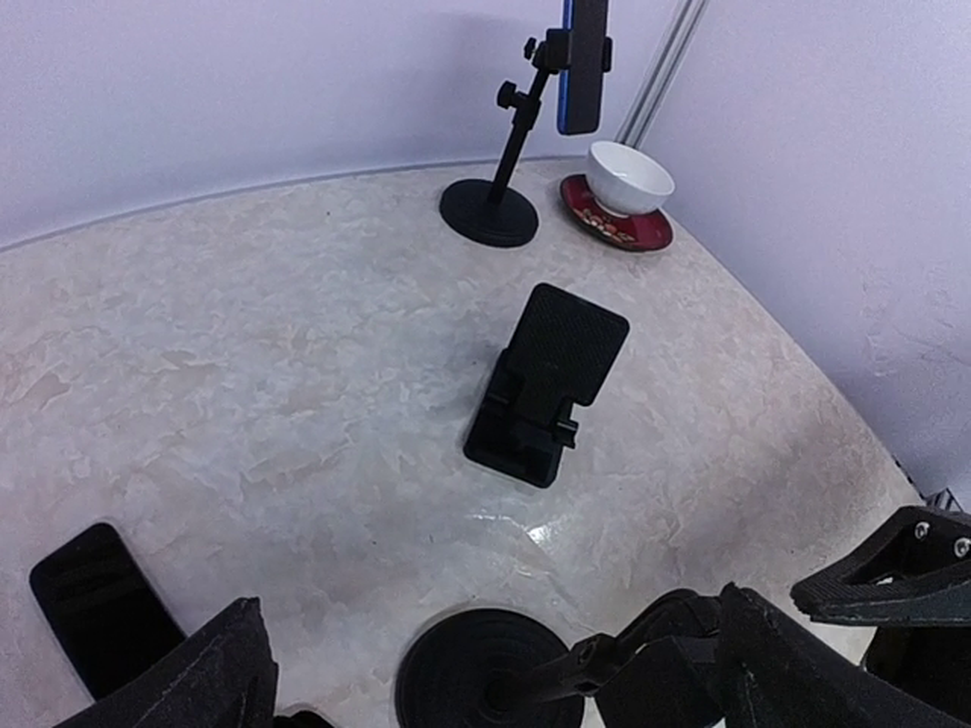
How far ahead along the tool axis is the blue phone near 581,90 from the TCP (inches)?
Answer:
around 16.7 inches
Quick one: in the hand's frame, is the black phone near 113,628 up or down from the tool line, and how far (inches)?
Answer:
down 5.7 inches
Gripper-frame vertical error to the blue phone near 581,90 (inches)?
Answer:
up 4.6 inches
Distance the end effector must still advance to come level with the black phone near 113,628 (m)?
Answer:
around 0.075 meters
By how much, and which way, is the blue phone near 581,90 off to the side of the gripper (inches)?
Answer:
right 3.3 inches
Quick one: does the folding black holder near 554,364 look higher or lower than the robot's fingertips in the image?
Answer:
higher
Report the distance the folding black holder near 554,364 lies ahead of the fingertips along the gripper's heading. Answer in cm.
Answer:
around 25.6 centimeters
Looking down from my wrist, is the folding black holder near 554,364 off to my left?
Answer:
no
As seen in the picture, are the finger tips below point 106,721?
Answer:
no
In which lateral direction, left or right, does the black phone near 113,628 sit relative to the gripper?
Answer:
left
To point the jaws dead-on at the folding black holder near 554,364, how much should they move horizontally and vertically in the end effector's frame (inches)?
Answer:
right 1.8 inches, then down 2.7 inches
